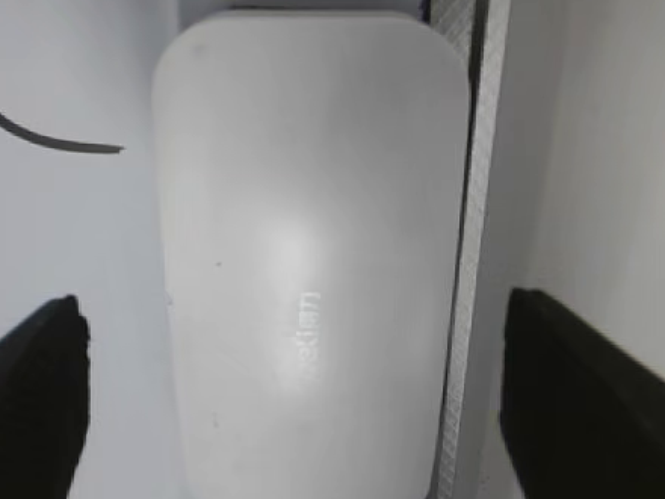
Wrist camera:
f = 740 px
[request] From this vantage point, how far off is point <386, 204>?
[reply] Estimated at 147 millimeters.
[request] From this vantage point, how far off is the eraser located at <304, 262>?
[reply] Estimated at 152 millimeters.
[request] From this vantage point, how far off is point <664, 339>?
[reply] Estimated at 219 millimeters.
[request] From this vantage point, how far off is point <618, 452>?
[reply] Estimated at 84 millimeters.
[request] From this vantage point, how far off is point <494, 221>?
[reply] Estimated at 199 millimeters.
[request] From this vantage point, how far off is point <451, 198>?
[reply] Estimated at 148 millimeters.
